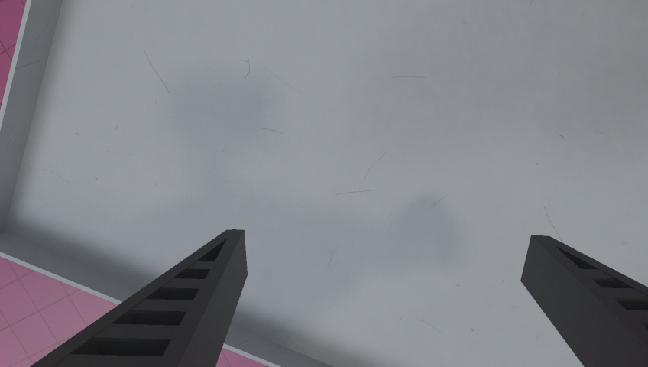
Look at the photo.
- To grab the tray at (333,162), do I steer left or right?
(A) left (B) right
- (A)
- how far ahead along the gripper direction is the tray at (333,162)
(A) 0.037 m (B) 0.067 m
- (B)
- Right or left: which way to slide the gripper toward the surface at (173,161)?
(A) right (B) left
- (B)
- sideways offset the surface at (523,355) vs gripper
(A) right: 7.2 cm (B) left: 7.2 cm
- (A)
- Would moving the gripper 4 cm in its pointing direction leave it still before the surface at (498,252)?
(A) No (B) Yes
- (B)
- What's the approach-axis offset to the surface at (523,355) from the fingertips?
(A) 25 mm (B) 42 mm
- (B)
